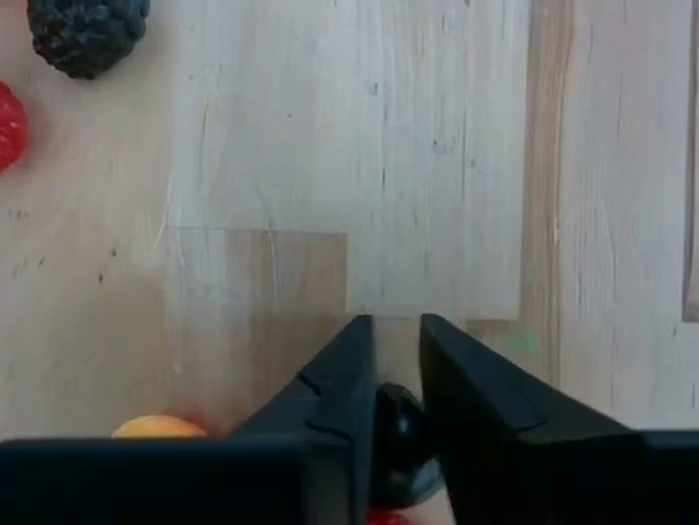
Give me the depth of the spot at pixel x=169, y=404. Answer in centimetres. No need to be exact. Leave out the unit.
12
How far is the spot at pixel x=159, y=131 from me, looking through this camera? Answer in centimetres. No need to be exact. Leave out the unit.
11
Estimate how far the spot at pixel x=169, y=404 lies from the spot at pixel x=159, y=131 in the physical scene. Answer in centimetres. No need to be exact. Leave out the unit.
7
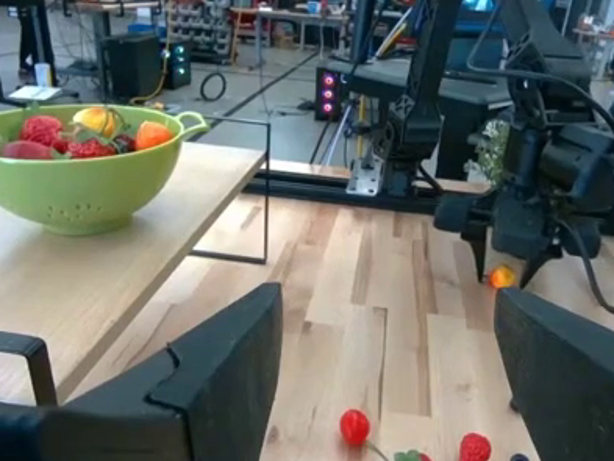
Give me the depth of the spot at pixel x=125, y=396. Answer in centimetres. No need to be exact. Leave out the unit.
6
How far is the spot at pixel x=135, y=21 from me, looking through this camera? Answer in centimetres. No need to be exact. Leave out the unit.
404
Estimate how far the spot at pixel x=599, y=457 lies from the spot at pixel x=135, y=21 in the physical scene. Answer in centimetres. No need to be exact. Leave out the unit.
453
